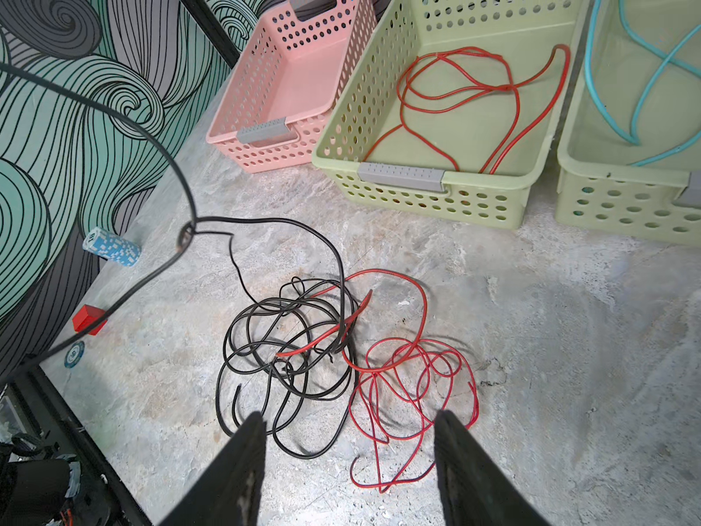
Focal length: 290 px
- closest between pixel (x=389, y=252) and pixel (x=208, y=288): pixel (x=389, y=252)
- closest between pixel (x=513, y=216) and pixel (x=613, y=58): pixel (x=513, y=216)
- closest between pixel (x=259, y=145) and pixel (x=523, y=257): pixel (x=523, y=257)
